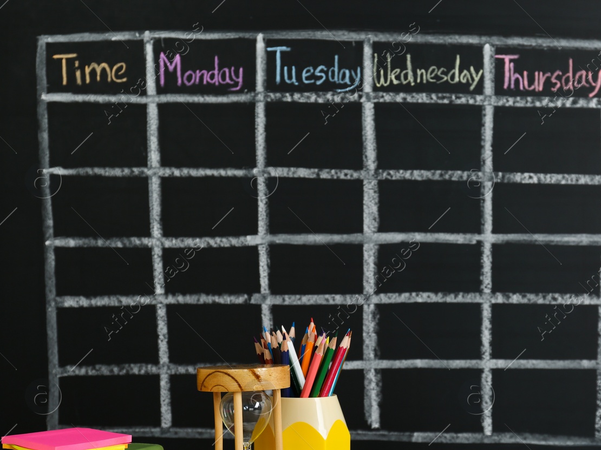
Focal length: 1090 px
Q1. From the camera, how far is the pink sticky note? A rough figure will do. Spell it out.
A1. eighty-nine centimetres

